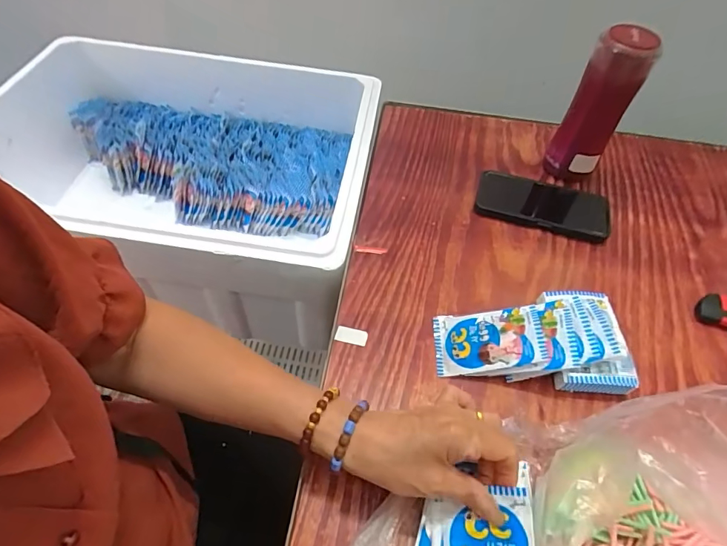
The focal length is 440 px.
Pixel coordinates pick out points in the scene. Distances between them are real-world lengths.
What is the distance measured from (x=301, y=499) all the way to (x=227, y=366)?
12.6cm

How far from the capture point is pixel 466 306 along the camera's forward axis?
0.480m

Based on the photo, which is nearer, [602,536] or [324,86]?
[602,536]

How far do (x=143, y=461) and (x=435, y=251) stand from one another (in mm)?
368

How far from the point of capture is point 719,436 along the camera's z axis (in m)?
0.305

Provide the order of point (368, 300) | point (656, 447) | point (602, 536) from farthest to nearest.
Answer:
1. point (368, 300)
2. point (602, 536)
3. point (656, 447)

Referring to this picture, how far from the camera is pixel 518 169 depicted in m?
0.623

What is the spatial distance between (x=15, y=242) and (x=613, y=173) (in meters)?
0.694

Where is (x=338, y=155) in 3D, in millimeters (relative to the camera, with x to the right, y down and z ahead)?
(-45, -212, 790)

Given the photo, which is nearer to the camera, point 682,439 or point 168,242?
point 682,439

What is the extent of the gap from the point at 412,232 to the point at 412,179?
100 millimetres

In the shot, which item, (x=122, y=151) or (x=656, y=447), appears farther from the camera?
(x=122, y=151)

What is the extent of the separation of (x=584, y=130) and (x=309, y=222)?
1.444ft

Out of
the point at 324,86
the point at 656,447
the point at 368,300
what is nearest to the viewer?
the point at 656,447

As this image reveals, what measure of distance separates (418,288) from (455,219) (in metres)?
0.121

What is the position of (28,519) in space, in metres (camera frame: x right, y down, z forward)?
(-0.188, 0.138, 0.245)

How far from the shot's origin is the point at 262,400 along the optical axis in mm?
338

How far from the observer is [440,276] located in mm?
512

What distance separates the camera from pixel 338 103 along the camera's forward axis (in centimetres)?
76.0

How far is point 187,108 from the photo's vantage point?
83.7 cm

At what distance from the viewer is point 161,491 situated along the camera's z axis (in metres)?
0.385

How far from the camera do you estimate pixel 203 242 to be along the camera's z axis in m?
0.510

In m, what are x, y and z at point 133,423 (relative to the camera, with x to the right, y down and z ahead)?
(-0.210, 0.137, 0.398)
